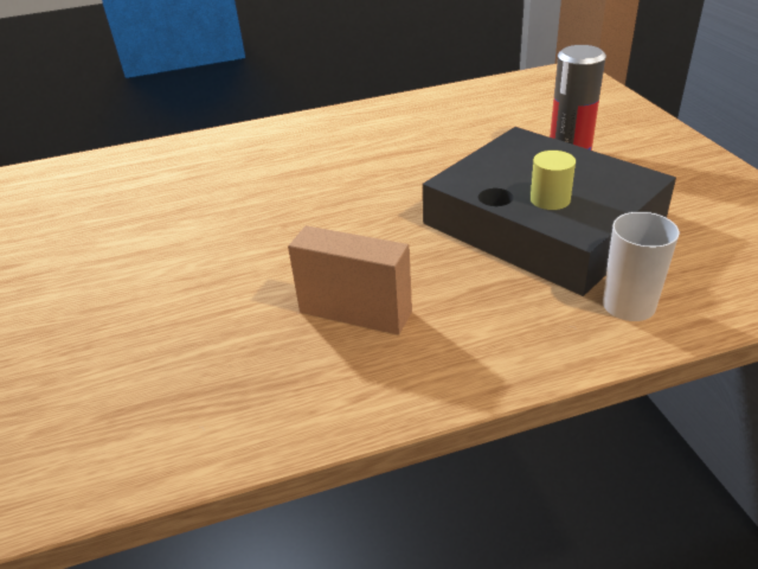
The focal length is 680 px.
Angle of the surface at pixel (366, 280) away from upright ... 0 deg
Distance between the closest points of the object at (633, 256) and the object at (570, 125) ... 24 centimeters
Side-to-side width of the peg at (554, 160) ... 4 centimeters
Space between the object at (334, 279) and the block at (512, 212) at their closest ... 12 centimeters
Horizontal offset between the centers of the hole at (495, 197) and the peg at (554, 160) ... 5 centimeters
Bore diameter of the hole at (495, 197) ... 4 centimeters
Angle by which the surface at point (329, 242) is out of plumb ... 90 deg
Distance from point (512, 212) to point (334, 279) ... 20 centimeters
